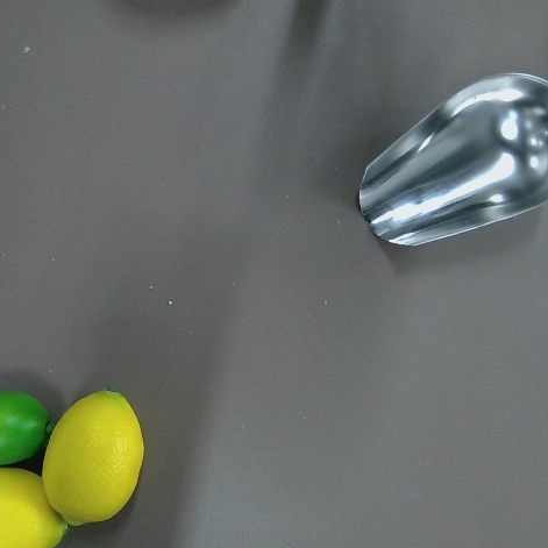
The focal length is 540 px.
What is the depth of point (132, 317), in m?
0.42
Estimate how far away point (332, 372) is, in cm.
40.2
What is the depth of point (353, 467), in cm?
39.4
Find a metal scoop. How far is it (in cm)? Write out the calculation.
Location: (469, 157)
Opposite edges: (446, 101), (487, 223)
Size in the image = √((487 − 446)² + (223 − 101)²) = 129 px
True size ≈ 9.4 cm
Distance = focal length × true size / size in the image = 540 × 9.4 / 129 = 39.3 cm
